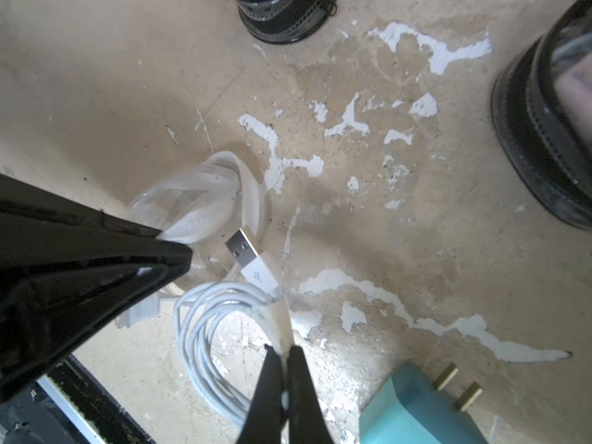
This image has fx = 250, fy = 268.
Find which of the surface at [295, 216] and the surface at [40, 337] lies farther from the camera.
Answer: the surface at [295, 216]
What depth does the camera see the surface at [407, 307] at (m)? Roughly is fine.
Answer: around 0.15 metres
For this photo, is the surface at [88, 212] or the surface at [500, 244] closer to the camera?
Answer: the surface at [88, 212]
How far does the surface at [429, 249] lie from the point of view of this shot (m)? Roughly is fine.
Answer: around 0.15 metres
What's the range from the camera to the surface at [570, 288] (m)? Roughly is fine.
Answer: around 0.14 metres
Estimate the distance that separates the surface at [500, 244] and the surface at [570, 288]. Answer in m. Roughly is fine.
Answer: around 0.04 metres
